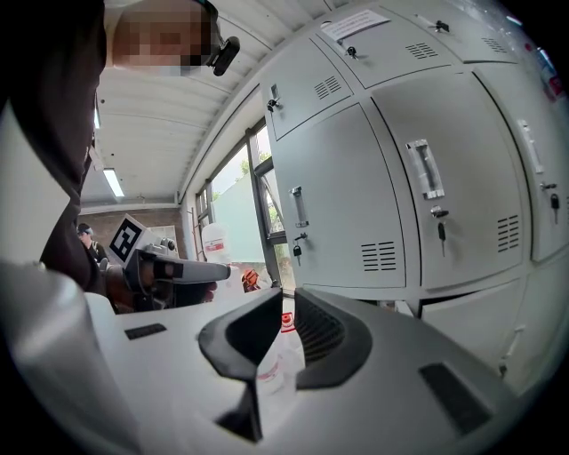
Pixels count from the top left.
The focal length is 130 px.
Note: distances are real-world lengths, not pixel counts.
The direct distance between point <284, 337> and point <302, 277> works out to 69.9 centimeters.
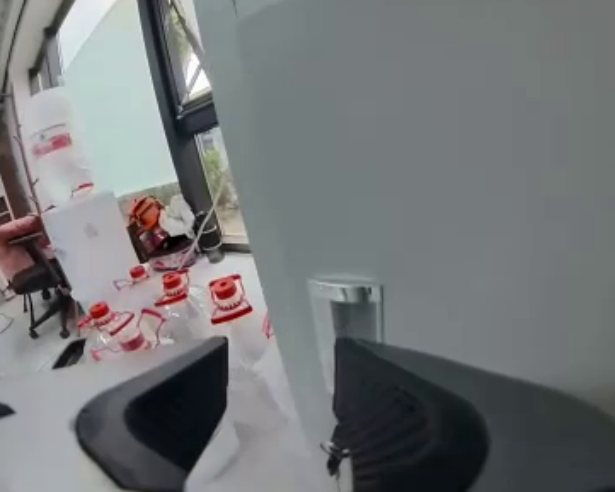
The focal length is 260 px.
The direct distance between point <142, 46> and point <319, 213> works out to 171.7 centimeters.
